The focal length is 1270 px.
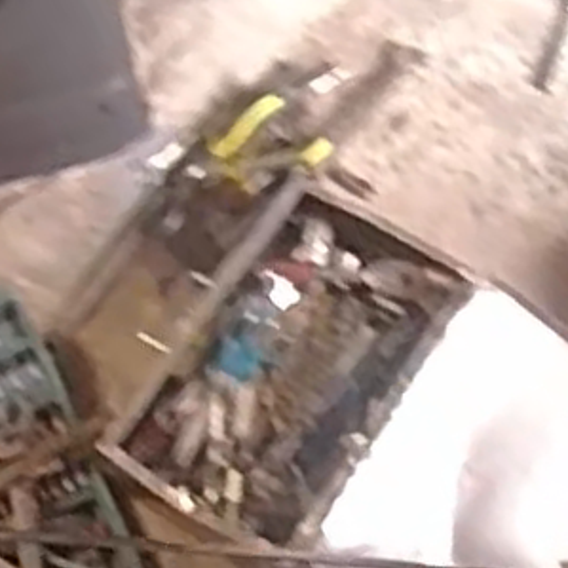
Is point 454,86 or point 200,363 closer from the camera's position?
point 200,363

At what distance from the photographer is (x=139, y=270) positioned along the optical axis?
148.1cm

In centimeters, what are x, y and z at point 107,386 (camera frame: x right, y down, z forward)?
(-20.2, 11.7, 143.6)

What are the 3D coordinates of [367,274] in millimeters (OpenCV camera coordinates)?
(95, -11, 1445)

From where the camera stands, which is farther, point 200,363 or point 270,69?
point 270,69

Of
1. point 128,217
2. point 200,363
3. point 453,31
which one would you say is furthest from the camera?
point 453,31

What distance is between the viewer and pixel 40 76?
139.8 centimetres

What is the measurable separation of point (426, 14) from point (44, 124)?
55.0 cm

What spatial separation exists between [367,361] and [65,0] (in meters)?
0.508

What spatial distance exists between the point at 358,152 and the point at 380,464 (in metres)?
0.438

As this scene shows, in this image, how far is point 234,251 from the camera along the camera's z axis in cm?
143.5

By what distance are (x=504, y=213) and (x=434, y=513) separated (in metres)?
0.428

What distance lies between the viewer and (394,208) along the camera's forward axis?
1.546 meters

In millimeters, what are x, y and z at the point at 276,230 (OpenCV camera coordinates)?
(-9, -60, 1432)

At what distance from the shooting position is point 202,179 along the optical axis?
1515mm

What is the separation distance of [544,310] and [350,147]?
31.1 cm

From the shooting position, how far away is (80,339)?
1.461 metres

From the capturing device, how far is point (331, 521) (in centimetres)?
126.5

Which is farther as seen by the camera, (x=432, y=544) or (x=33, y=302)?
(x=33, y=302)

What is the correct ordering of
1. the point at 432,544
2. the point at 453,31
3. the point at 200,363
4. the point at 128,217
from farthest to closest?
the point at 453,31 > the point at 128,217 > the point at 200,363 > the point at 432,544

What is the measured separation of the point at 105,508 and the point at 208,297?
0.262m

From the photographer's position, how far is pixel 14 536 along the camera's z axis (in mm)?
1318

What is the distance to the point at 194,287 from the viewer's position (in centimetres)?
144.6
